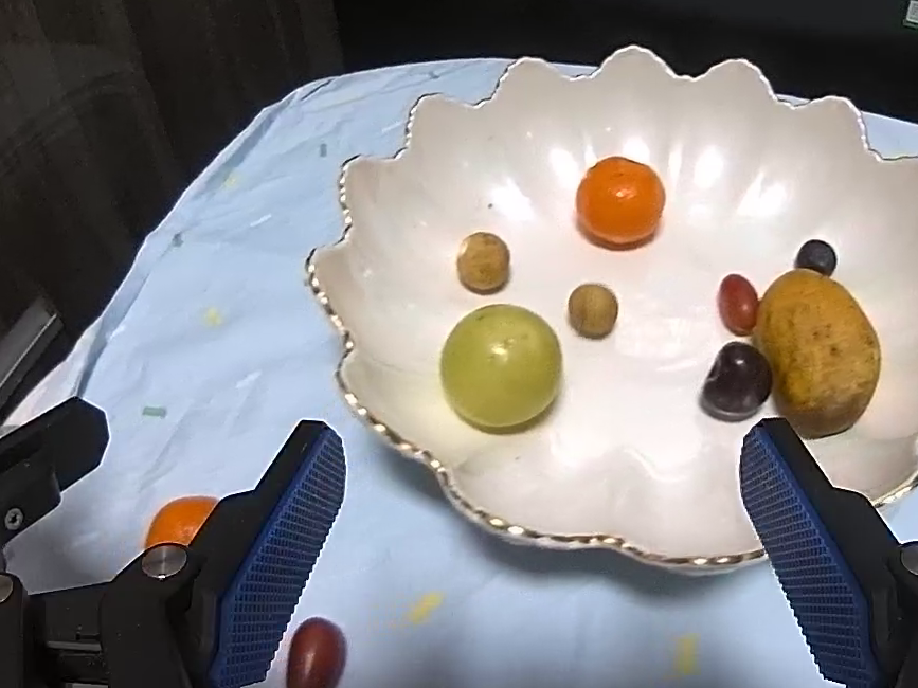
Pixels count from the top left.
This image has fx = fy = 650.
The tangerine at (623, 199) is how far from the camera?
314 mm
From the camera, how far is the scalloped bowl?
242 mm
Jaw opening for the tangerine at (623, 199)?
43 mm
